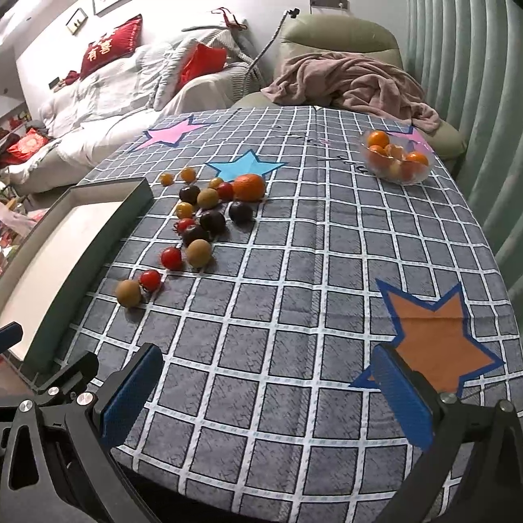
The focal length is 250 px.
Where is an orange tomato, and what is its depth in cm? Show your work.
Pixel: (248, 186)
Endpoints: (232, 187), (265, 187)
Size in pixels = 265 − 232 = 33 px
Physical size ≈ 4.3 cm
Distance = focal length × physical size / size in pixels = 250 × 4.3 / 33 = 32.6 cm
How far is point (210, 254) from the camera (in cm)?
25.6
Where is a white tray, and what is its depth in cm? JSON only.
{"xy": [71, 244], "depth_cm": 30.7}
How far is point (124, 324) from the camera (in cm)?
21.6
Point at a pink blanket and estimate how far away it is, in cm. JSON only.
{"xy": [346, 80], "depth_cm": 73.1}
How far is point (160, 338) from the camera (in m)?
0.21
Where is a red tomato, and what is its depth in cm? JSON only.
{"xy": [171, 256], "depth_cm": 24.9}
